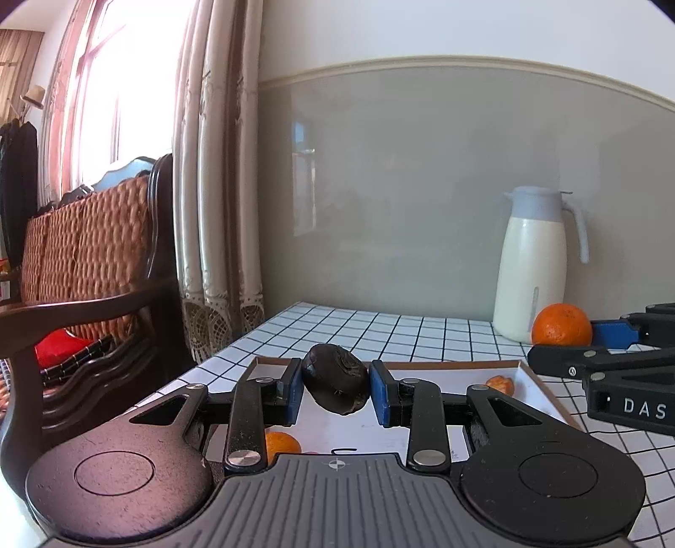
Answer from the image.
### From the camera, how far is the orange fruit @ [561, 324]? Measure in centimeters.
15.0cm

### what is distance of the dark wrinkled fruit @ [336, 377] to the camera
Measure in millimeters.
131mm

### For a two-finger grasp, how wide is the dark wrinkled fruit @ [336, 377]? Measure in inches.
1.3in

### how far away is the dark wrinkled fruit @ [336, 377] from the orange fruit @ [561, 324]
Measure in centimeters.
13.4cm

